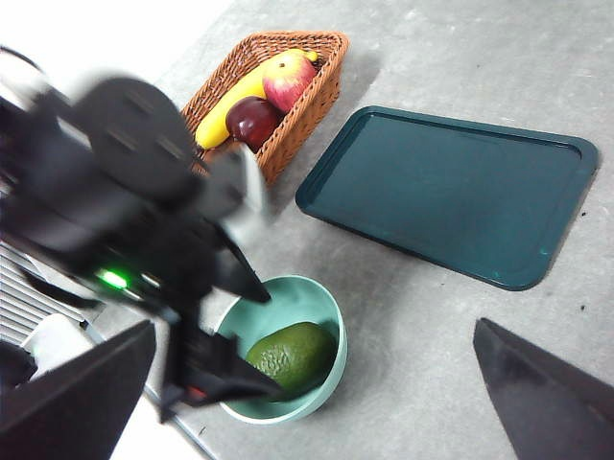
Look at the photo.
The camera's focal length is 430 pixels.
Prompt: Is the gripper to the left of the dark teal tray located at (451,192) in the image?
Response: yes

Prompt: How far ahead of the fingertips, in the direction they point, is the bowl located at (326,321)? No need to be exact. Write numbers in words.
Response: twenty-two centimetres

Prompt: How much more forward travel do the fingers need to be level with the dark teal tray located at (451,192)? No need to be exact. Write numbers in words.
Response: thirty centimetres

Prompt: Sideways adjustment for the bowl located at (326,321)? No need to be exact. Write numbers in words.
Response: right: one centimetre

